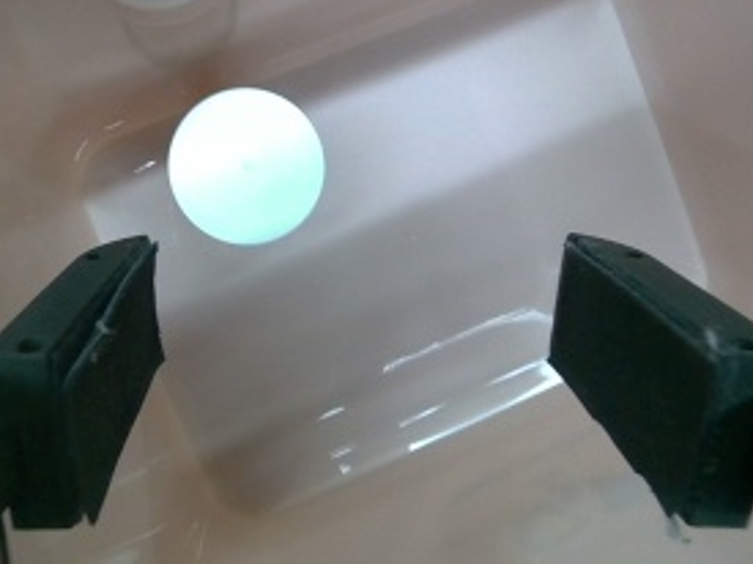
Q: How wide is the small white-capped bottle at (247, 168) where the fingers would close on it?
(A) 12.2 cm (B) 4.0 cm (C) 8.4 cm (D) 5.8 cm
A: (B) 4.0 cm
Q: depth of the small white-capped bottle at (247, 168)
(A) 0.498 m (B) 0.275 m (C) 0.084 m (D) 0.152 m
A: (D) 0.152 m
